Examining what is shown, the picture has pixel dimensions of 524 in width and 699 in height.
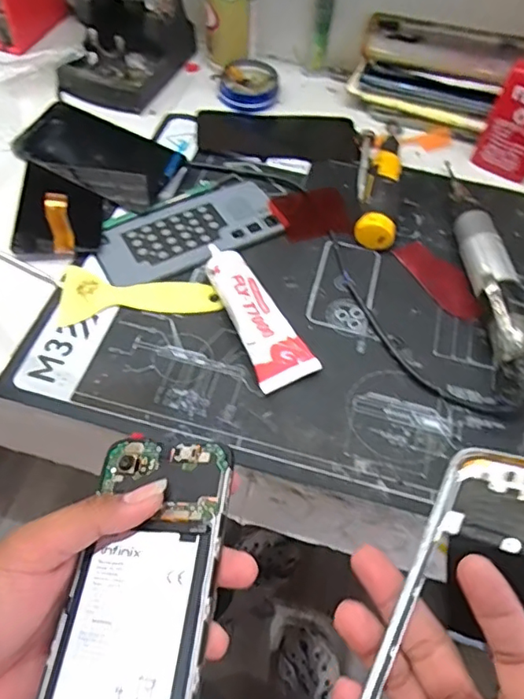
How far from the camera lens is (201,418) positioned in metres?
0.372

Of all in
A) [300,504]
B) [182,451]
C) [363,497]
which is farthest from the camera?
[300,504]

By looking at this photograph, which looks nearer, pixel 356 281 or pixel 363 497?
pixel 363 497

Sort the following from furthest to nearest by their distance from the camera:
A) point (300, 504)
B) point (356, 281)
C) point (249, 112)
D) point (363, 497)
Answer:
point (249, 112), point (356, 281), point (300, 504), point (363, 497)

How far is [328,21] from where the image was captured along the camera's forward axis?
1.843 feet

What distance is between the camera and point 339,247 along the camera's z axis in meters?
0.465

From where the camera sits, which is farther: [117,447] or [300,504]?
[300,504]

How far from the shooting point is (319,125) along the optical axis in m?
0.579

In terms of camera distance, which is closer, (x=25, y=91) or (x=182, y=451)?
(x=182, y=451)

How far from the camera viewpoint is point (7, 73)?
0.539 meters

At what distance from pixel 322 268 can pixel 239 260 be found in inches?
2.98

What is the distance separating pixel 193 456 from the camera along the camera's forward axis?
0.293 metres

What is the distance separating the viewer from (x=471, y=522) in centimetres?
25.8

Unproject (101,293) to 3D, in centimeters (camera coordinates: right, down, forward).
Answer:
(-12.5, -4.4, 42.1)

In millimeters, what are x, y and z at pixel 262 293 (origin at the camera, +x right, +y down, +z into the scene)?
(0, -43, 413)

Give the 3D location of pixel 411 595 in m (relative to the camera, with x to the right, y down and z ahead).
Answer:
(0.069, 0.113, 0.249)

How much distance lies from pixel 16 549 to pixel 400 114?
0.520 meters

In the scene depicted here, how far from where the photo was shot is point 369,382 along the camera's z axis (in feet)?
1.293

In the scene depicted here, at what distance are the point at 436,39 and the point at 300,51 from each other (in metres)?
0.143

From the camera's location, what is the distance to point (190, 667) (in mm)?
237

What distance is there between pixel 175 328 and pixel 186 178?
0.166 m

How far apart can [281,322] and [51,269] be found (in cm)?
19.1

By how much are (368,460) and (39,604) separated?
21.1cm
